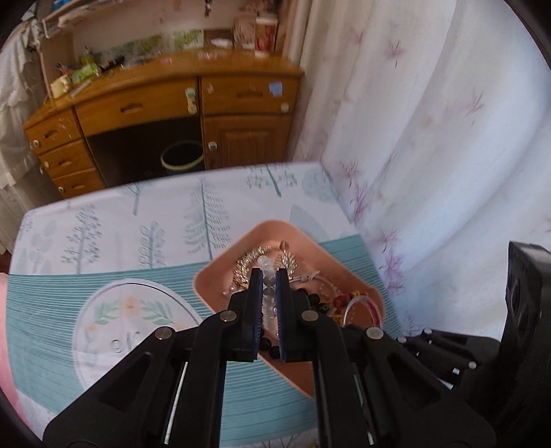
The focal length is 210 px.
How much is the distance from pixel (348, 92) to pixel (227, 176), in millimetres? A rough figure will do. Reply in plain English.

Close to 400 mm.

How much is the distance from pixel (335, 85) to pixel (398, 263), in millimetres? A rough figure will do. Reply in plain English.

Close to 516 mm.

How much is the distance from pixel (106, 122) to pixel (196, 163), in millimetres? A rough figure will do. Reply in plain English.

Close to 497 mm.

